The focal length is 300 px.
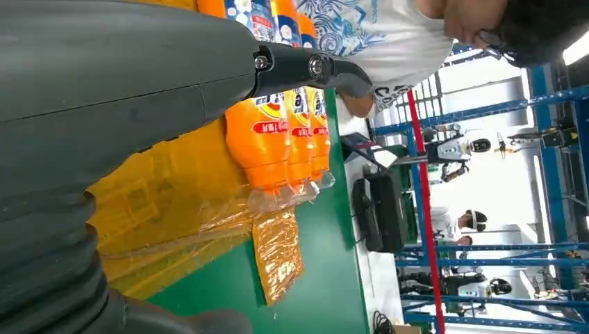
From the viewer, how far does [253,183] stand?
0.35 metres

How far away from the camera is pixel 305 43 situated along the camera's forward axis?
1.533ft

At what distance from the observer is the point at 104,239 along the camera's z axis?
0.22 meters
